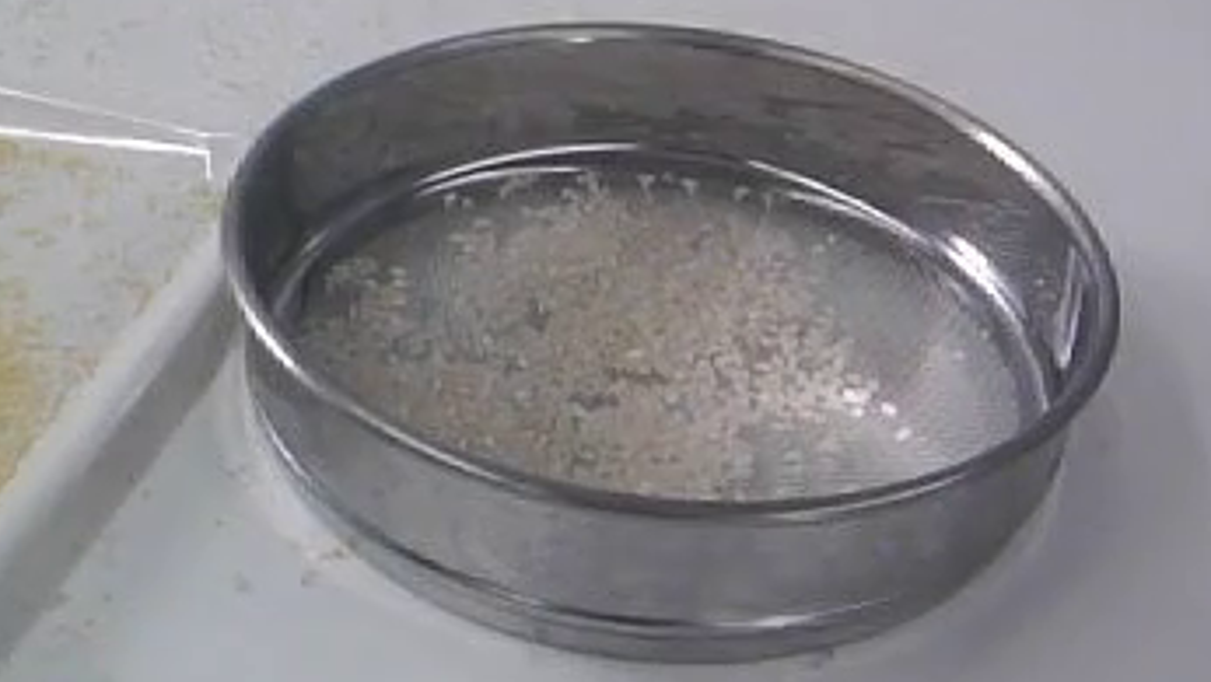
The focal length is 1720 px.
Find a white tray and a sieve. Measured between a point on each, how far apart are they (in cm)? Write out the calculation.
White tray: pixel (120, 320), depth: about 42.6 cm
Sieve: pixel (673, 344), depth: about 43.8 cm
Difference across the image: about 13.6 cm
Depth difference = 43.8 - 42.6 = 1.2 cm
Total distance = sqrt(difference across the image^2 + depth difference^2) = sqrt(13.6^2 + 1.2^2) = 13.7 cm
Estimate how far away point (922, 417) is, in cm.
42.1
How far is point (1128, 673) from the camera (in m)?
0.360
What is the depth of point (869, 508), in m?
0.330
